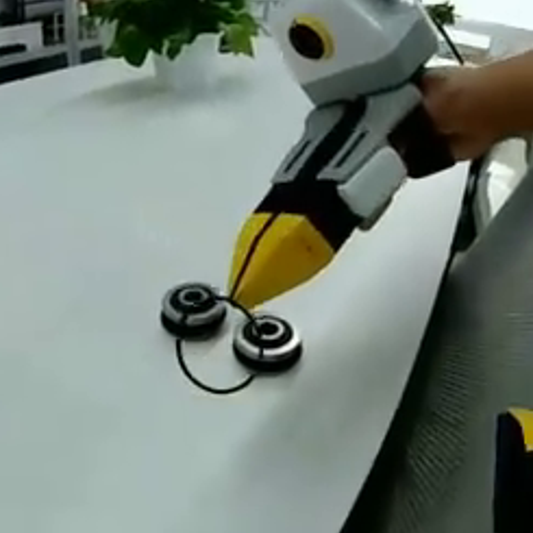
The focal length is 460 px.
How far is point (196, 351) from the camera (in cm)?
28.5
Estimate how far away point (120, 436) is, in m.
0.22
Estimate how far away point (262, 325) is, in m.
0.28
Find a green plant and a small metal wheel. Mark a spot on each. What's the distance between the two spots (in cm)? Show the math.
Green plant: pixel (159, 9), depth ≈ 85.4 cm
Small metal wheel: pixel (192, 307), depth ≈ 29.5 cm
Offset in the image plane ≈ 49.0 cm
Depth offset = 85.4 - 29.5 = 55.9 cm
Total distance = √(offset in the image plane² + depth offset²) = √(49.0² + 55.9²) = 74.3 cm
